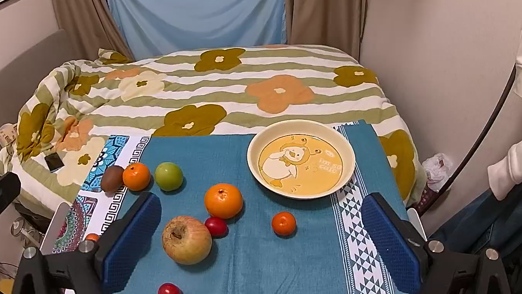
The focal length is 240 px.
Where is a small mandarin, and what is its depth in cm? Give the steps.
Position in the image: (283, 223)
Edge pixels: (273, 230), (295, 219)
Apparent size = √((295 − 273)² + (230 − 219)²) = 25 px
True size ≈ 3.6 cm
Depth = focal length × true size / apparent size = 240 × 3.6 / 25 = 34.6 cm
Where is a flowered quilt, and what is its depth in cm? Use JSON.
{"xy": [220, 87], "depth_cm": 104.2}
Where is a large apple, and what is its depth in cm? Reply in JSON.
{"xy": [186, 239], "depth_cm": 27.6}
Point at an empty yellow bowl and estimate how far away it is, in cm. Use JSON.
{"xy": [301, 164], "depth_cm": 44.4}
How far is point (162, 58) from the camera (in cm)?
132.4
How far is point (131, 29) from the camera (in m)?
1.484
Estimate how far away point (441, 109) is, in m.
0.753
